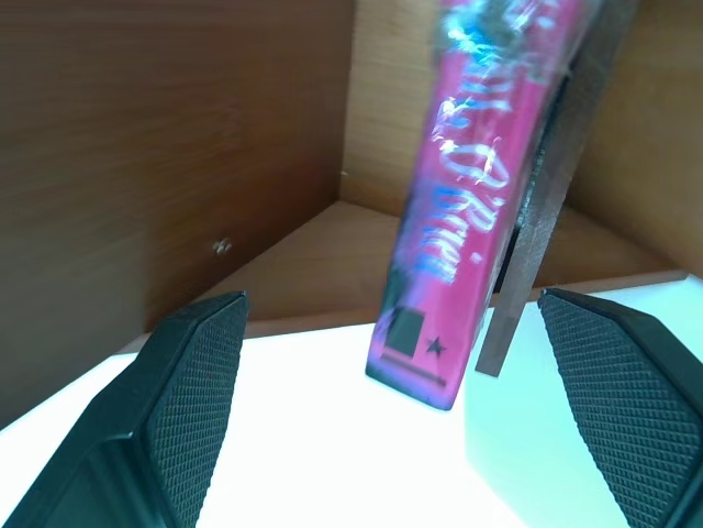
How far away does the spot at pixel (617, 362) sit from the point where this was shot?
around 75 mm
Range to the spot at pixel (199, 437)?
around 73 mm
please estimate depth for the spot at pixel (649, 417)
around 68 mm
